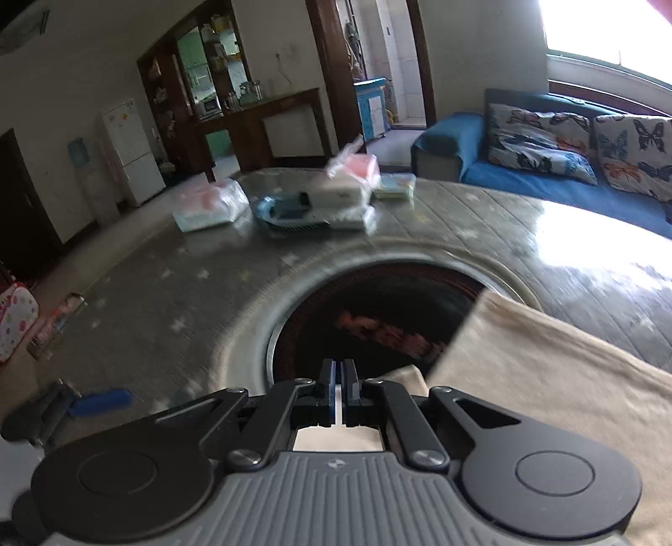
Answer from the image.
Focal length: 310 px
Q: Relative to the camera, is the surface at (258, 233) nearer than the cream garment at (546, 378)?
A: no
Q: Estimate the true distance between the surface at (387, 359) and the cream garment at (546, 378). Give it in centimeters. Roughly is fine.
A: 14 centimeters
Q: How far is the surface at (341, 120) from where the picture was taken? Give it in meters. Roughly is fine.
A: 2.23 meters
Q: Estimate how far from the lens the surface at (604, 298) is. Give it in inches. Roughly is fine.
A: 9 inches
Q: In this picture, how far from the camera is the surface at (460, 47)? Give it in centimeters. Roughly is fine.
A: 137 centimeters
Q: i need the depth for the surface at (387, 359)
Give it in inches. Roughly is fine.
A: 10 inches
